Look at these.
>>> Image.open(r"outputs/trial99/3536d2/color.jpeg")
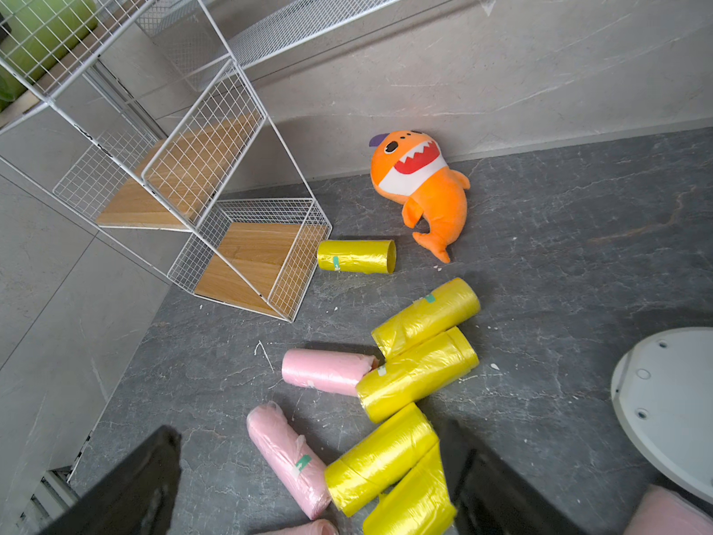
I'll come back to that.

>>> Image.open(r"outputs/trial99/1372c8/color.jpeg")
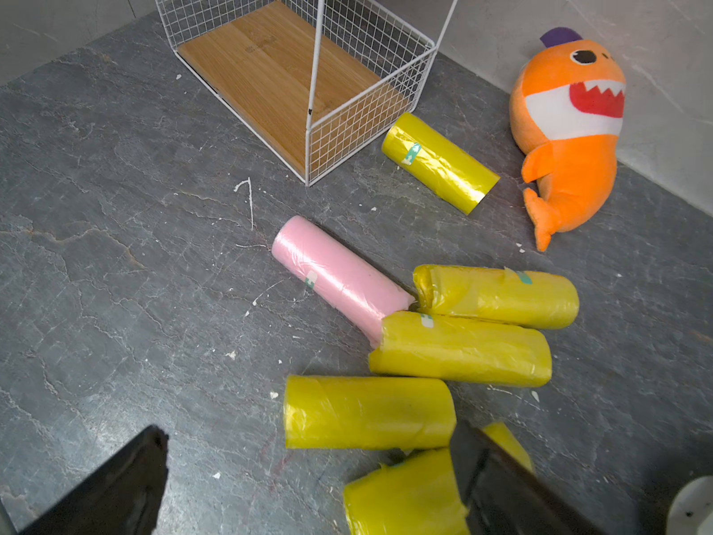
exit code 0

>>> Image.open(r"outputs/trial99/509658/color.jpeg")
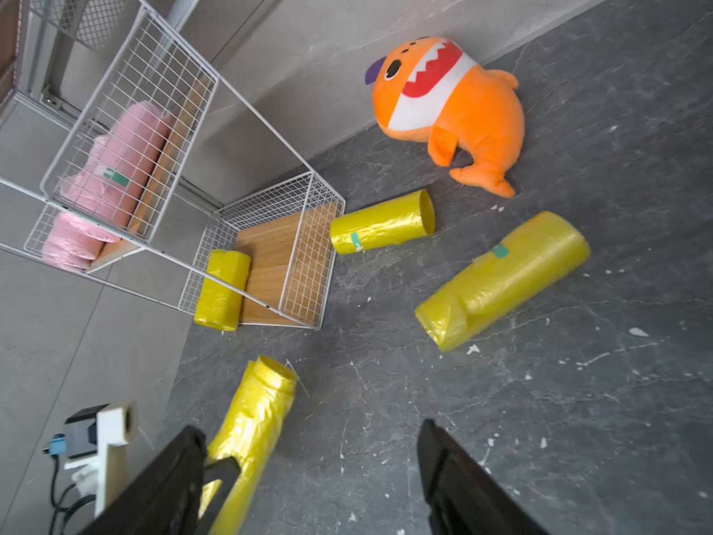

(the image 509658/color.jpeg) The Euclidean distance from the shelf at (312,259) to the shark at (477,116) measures 27.0 cm.
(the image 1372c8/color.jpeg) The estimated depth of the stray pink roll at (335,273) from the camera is 27.4 cm.
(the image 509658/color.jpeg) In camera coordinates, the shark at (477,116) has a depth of 33.5 cm.
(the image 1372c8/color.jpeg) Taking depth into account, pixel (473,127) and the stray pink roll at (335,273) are 30.7 cm apart.
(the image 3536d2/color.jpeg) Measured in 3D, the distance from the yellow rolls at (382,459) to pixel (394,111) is 50.6 cm.
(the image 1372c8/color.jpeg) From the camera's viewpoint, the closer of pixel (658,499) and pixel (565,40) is pixel (658,499).
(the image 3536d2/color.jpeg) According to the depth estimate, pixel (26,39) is 21.2 cm from the camera.
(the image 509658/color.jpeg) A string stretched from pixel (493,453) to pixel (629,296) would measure 15.5 cm.
